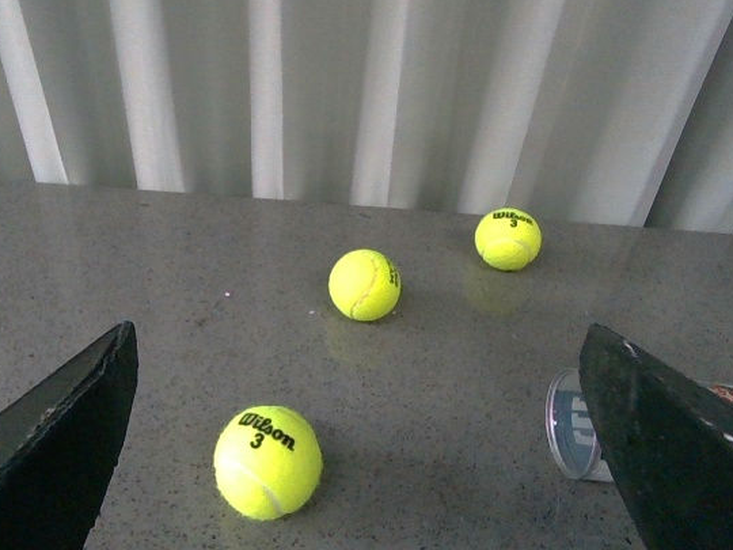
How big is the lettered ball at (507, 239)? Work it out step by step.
True size ≈ 6.7 cm
Opposite edges: (475, 239), (540, 239)
Size in the image = 540 − 475 = 65 px
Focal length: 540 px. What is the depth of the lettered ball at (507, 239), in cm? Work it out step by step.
Depth = focal length × true size / size in the image = 540 × 6.7 / 65 = 55.7 cm
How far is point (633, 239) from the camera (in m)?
0.684
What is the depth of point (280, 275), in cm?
57.1
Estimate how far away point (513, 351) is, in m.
0.490
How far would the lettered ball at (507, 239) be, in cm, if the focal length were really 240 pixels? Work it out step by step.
Depth = focal length × true size / size in the image = 240 × 6.7 / 65 = 24.7 cm
